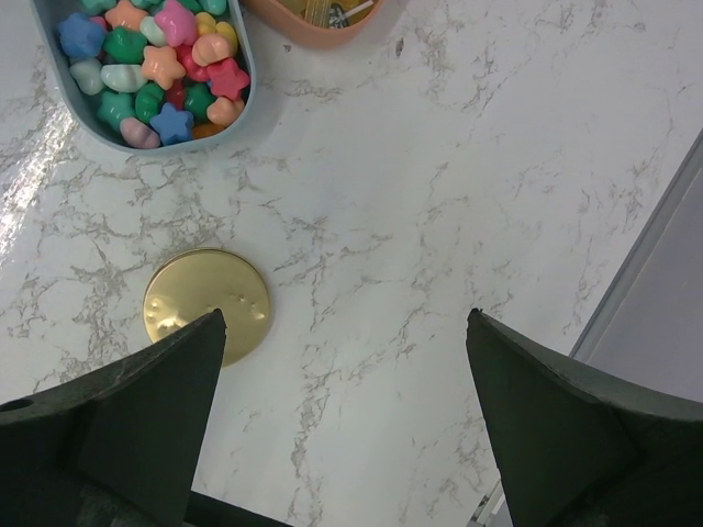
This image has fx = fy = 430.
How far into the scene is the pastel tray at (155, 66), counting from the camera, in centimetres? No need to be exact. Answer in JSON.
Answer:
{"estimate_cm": 24}
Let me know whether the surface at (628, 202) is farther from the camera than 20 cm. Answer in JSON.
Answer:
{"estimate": true}
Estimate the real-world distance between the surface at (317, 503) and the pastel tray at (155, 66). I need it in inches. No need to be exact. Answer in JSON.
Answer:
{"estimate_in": 13}
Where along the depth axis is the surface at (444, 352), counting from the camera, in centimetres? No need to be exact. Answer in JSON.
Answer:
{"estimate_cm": 36}
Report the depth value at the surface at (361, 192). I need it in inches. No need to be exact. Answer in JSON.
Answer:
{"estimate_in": 12}
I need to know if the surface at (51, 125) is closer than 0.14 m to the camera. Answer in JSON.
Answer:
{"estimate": false}
